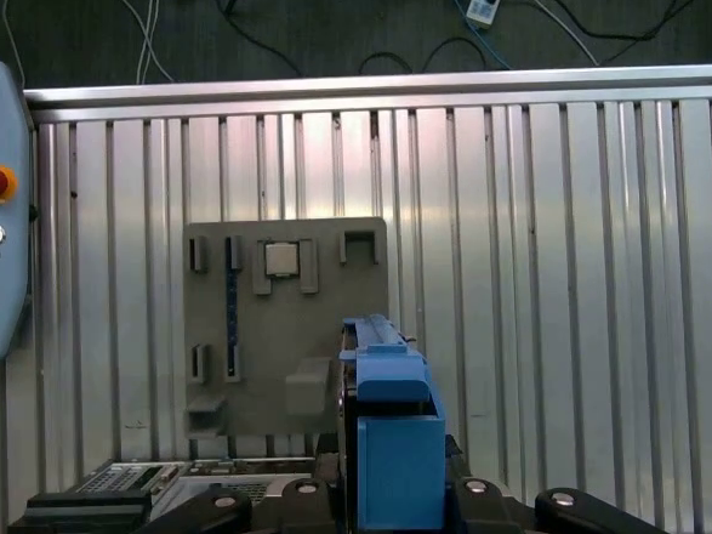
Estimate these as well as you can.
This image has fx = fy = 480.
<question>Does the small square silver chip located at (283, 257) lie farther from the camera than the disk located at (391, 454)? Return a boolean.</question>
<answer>true</answer>
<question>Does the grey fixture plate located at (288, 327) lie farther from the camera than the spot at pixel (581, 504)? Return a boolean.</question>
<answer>true</answer>
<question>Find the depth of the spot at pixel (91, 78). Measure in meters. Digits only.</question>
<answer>1.364</answer>
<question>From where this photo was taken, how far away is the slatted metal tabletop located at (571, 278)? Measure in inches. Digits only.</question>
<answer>19.9</answer>
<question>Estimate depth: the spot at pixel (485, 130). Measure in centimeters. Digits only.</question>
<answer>51.4</answer>
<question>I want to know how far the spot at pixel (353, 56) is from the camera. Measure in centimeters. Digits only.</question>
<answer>136.3</answer>
